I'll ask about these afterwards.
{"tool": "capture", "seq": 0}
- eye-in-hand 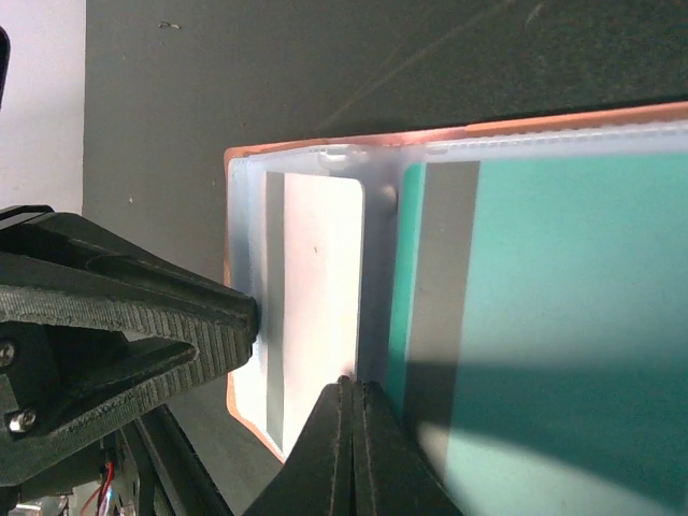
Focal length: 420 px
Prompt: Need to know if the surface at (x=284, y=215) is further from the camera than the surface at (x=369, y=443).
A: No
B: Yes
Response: B: Yes

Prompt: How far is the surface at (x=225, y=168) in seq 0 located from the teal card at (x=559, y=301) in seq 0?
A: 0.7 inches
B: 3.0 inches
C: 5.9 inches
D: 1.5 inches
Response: C: 5.9 inches

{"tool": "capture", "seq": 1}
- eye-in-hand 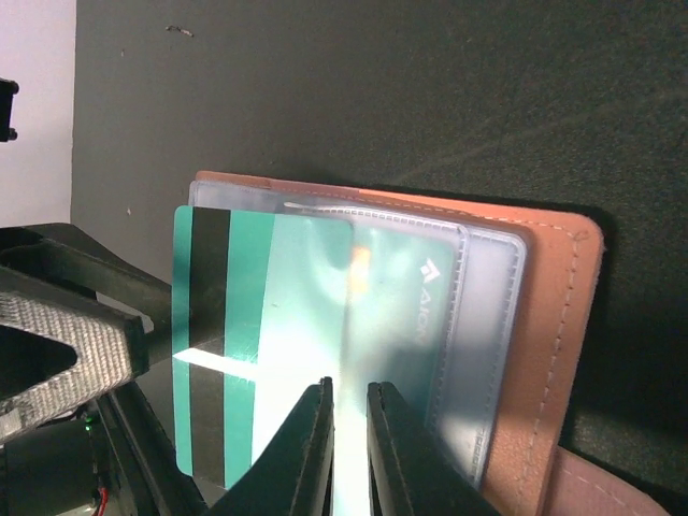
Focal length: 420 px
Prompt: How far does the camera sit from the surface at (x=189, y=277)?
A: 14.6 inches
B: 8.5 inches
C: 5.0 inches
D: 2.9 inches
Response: C: 5.0 inches

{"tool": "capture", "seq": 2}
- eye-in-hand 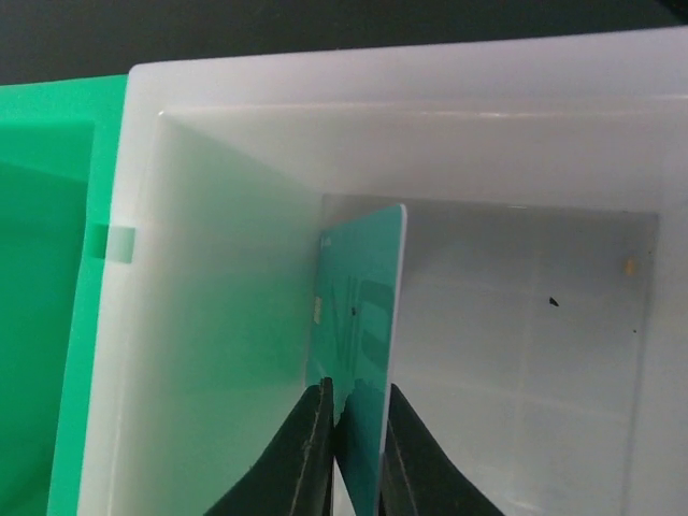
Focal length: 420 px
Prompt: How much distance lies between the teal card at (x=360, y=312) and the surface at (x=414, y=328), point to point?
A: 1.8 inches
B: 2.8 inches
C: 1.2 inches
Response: A: 1.8 inches

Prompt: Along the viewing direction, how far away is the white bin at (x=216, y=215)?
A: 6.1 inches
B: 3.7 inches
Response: B: 3.7 inches

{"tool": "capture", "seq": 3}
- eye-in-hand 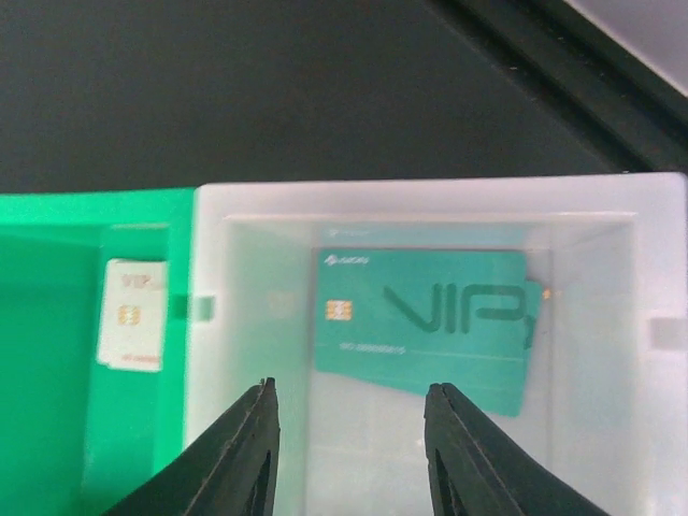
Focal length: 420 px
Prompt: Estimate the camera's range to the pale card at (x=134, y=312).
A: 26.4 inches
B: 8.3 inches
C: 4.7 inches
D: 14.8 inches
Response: B: 8.3 inches

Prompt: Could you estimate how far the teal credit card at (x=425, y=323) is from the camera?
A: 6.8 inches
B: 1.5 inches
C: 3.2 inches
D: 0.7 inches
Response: A: 6.8 inches

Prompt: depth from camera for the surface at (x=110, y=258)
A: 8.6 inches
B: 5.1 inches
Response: A: 8.6 inches

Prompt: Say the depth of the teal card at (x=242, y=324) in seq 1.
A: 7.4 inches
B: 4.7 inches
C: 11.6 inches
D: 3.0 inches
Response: B: 4.7 inches

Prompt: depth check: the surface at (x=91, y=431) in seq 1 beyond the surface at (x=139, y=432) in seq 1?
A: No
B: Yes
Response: B: Yes

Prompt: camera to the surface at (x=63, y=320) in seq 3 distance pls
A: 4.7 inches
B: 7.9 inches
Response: B: 7.9 inches

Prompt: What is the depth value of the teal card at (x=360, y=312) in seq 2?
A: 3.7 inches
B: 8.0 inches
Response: A: 3.7 inches

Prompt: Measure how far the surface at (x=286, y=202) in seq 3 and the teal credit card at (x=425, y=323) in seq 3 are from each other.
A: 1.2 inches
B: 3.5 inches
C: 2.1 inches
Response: B: 3.5 inches

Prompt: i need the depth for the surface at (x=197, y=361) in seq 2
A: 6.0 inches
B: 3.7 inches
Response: B: 3.7 inches

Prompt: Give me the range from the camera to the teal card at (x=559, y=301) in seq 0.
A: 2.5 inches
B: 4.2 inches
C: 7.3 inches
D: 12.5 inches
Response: A: 2.5 inches

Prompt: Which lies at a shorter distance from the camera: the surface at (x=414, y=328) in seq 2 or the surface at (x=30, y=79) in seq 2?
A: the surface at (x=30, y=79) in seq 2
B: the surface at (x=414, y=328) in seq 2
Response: B: the surface at (x=414, y=328) in seq 2

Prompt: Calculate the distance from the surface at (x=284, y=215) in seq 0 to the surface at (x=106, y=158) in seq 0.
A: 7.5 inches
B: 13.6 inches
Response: B: 13.6 inches

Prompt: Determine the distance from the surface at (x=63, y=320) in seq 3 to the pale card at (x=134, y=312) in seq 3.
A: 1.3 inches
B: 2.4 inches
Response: A: 1.3 inches

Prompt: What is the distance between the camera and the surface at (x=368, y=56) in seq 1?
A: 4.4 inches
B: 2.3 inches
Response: A: 4.4 inches

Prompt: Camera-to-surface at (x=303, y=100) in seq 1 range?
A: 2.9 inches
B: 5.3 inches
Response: B: 5.3 inches

